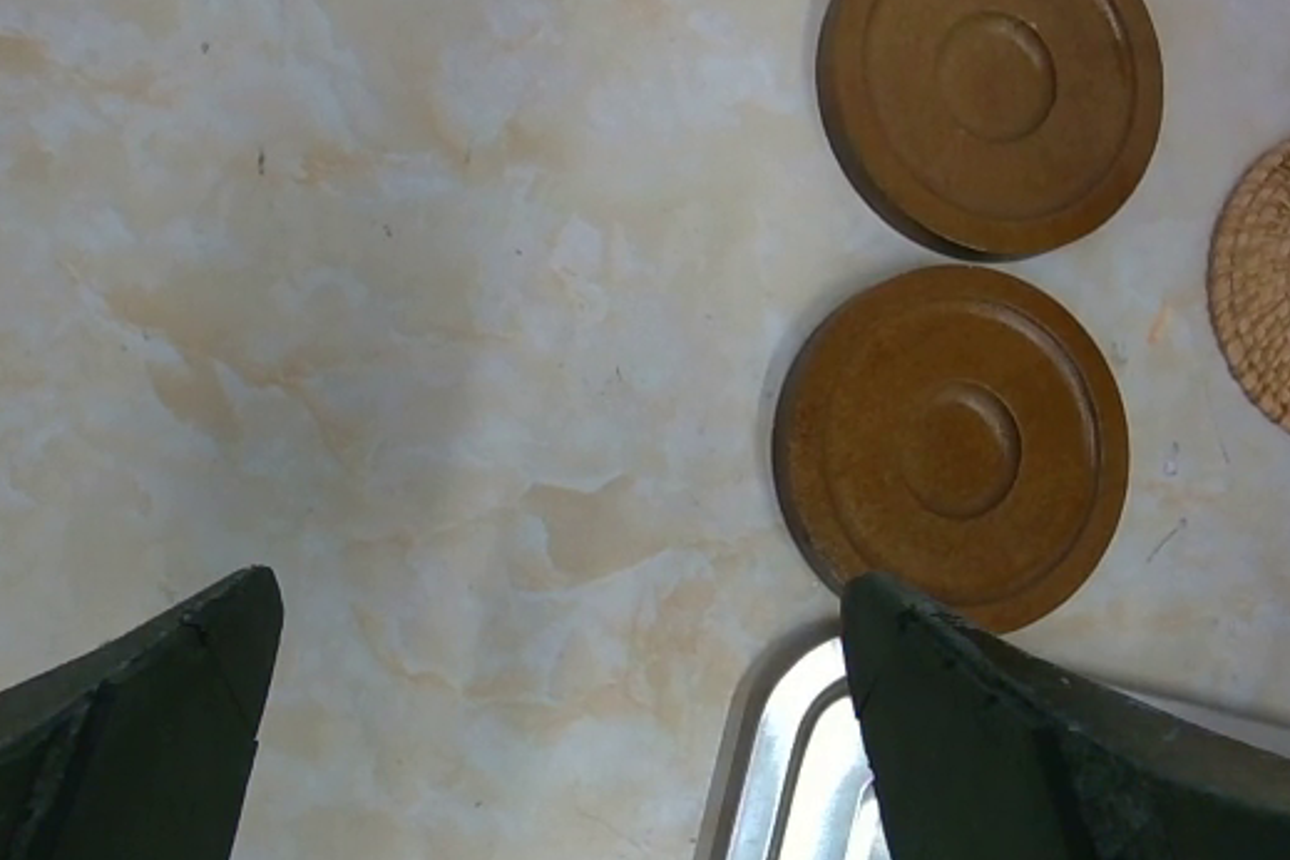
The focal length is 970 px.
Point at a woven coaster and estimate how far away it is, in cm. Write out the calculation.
Pixel: (1273, 254)
Opposite edges: (1272, 150), (1272, 421)
Size in the image = 421 - 150 = 271 px
True size ≈ 8.8 cm
Distance = focal length · true size / size in the image = 970 · 8.8 / 271 = 31.5 cm
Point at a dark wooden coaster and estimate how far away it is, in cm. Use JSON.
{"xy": [948, 423], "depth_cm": 28.6}
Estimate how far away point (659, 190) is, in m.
0.280
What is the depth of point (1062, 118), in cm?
29.3
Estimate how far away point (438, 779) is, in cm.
26.5
